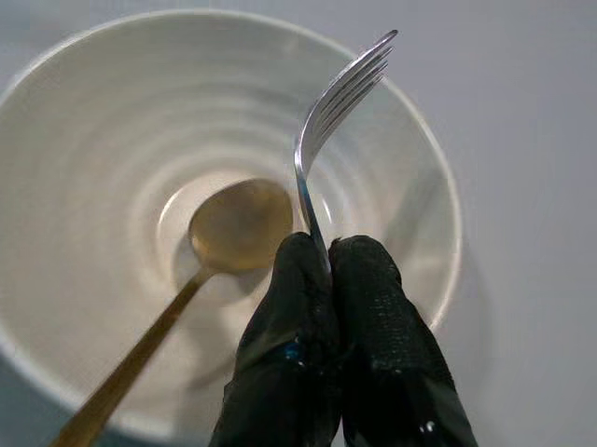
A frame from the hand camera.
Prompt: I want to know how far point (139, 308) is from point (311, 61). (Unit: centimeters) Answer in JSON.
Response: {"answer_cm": 11.8}

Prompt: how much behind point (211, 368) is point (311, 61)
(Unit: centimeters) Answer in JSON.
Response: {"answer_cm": 2.5}

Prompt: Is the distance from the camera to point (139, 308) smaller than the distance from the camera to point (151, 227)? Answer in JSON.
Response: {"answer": true}

